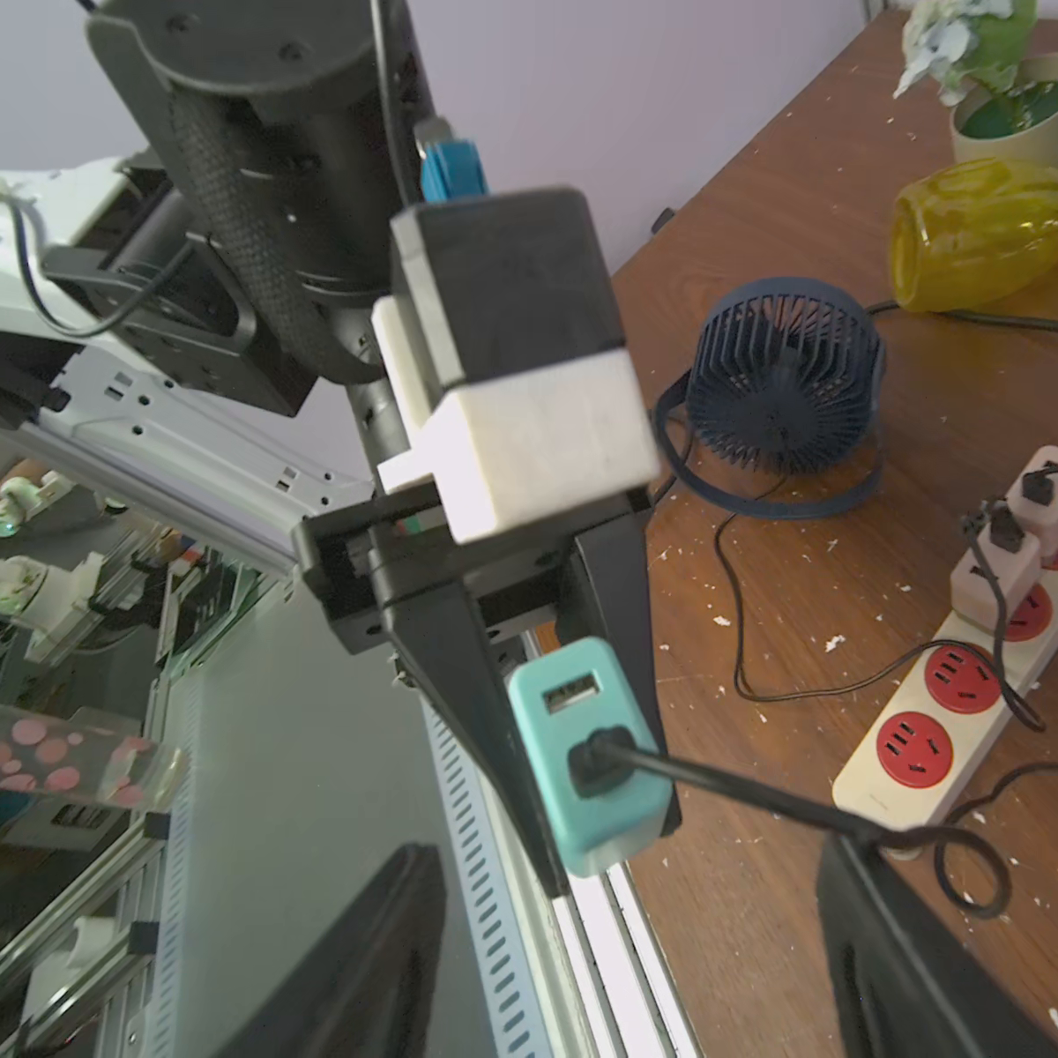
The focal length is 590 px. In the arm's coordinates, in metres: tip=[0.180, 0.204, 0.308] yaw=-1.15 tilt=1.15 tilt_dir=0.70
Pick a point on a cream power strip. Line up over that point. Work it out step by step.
Cream power strip: at (939, 725)
Where the gripper would land: (920, 945)
Gap right in the picture ≈ 0.037 m
Gap up in the picture ≈ 0.088 m
Picture right, in the arm's axes = (cos(yaw), sin(yaw)) = (cos(-1.15), sin(-1.15)) = (0.408, -0.913)
Picture up, in the arm's axes = (-sin(yaw), cos(yaw)) = (0.913, 0.408)
Move = gap right × picture right + gap up × picture up = 0.037 × (0.408, -0.913) + 0.088 × (0.913, 0.408) = (0.095, 0.002) m
Goal = tip + move = (0.180, 0.204) + (0.095, 0.002) = (0.275, 0.206) m
Distance to move = √(0.095² + 0.002²) = 0.095 m
Lined up before the move (within 0.02 m)? 0.095 ≥ 0.02, so no
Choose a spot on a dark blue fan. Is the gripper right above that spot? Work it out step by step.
Dark blue fan: at (780, 383)
Where the gripper would land: (920, 945)
Gap right in the picture ≈ 0.008 m, ignoring height (the point only appears left of the landing spot because of the viewpoint)
Gap up in the picture ≈ 0.277 m
Picture right, in the arm's axes = (cos(yaw), sin(yaw)) = (cos(-1.15), sin(-1.15)) = (0.408, -0.913)
Picture up, in the arm's axes = (-sin(yaw), cos(yaw)) = (0.913, 0.408)
Move = gap right × picture right + gap up × picture up = 0.008 × (0.408, -0.913) + 0.277 × (0.913, 0.408) = (0.256, 0.106) m
Goal = tip + move = (0.180, 0.204) + (0.256, 0.106) = (0.436, 0.310) m
Distance to move = √(0.256² + 0.106²) = 0.277 m
Lined up (within 0.02 m)? 0.277 ≥ 0.02, so no
